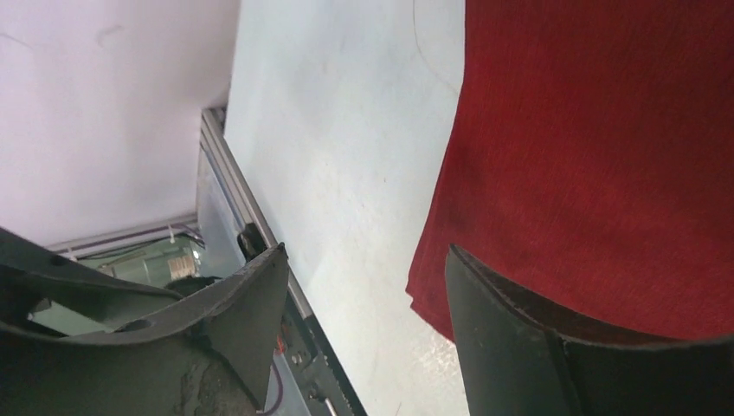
the spot at pixel 1,272 compared to the spot at pixel 22,126, nearer: spot at pixel 1,272
the spot at pixel 235,154 compared to the spot at pixel 221,108, nearer: spot at pixel 235,154
the spot at pixel 545,112 compared to the spot at pixel 267,94, nearer: spot at pixel 545,112
the spot at pixel 67,126 distance from lens (centimeters): 49.5
Euclidean the spot at pixel 1,272–the spot at pixel 67,126 (centimeters): 36.5
